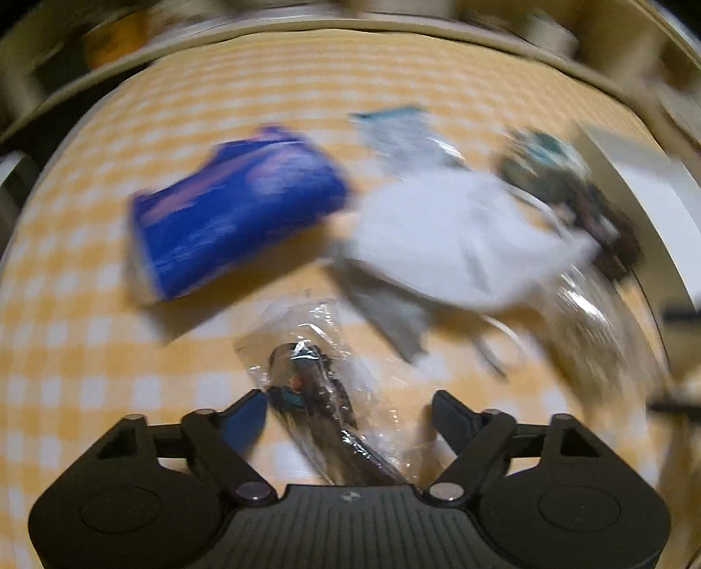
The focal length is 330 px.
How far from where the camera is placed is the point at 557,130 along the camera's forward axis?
1.071 ft

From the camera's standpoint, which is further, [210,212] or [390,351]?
[390,351]

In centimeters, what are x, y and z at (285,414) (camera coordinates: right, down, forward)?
(-3.3, 4.8, 16.0)

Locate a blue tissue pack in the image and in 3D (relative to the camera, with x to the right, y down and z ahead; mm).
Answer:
[237, 219], at (-58, -52, 156)

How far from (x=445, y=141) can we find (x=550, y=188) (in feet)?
0.350

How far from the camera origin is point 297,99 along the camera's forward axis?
27.9 cm

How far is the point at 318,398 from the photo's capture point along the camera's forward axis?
15.9 centimetres

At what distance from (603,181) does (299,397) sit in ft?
1.188

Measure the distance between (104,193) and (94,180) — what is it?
0.097 ft

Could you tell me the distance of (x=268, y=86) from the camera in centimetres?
28.7

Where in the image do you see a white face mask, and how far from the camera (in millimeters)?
(455,237), 191 millimeters

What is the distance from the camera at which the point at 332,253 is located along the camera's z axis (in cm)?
20.6

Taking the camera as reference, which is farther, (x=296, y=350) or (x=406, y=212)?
(x=406, y=212)

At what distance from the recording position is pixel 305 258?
8.00 inches

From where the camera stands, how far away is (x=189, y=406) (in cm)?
16.0

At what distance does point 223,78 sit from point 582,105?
1.954 feet

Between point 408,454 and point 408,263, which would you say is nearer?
point 408,454

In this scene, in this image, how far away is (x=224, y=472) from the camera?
0.068 m

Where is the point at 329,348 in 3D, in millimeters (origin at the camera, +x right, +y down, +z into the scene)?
(-11, 16, 177)
